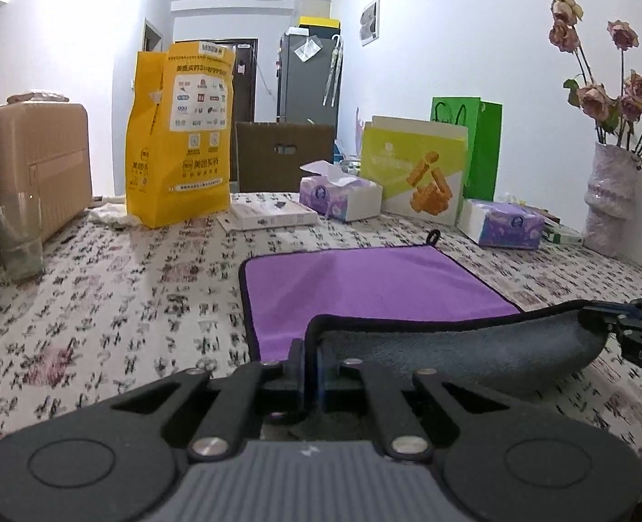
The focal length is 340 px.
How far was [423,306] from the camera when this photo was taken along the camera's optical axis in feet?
1.11

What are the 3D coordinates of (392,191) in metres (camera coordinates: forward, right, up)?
(0.671, 0.144, 0.140)

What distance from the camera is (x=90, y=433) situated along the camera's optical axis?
0.05 m

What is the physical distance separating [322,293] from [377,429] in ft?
0.93

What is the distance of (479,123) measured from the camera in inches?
24.50

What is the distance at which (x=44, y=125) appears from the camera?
0.37 m

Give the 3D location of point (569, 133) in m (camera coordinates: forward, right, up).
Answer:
(0.736, 0.716, 0.365)

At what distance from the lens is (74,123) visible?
48.9 centimetres

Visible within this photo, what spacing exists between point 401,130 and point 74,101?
277.3cm

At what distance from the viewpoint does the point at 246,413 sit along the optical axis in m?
0.07

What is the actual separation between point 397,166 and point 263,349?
0.51 metres

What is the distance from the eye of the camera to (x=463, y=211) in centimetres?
59.8

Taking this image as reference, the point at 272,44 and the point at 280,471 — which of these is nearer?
the point at 280,471

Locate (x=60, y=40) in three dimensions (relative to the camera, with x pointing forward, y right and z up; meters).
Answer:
(1.751, -2.160, 1.858)

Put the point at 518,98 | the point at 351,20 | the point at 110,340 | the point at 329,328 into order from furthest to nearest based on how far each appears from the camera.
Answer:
the point at 351,20 > the point at 518,98 > the point at 110,340 > the point at 329,328

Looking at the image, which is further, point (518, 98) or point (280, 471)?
point (518, 98)

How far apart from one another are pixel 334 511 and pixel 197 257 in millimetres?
419

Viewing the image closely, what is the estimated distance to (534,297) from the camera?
1.231 feet

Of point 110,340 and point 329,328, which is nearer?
point 329,328

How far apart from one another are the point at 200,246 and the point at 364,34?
2.48 m

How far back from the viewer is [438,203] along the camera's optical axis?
25.01 inches

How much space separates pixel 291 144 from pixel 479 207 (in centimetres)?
93.8

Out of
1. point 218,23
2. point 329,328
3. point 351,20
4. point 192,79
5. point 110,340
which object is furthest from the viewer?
point 218,23
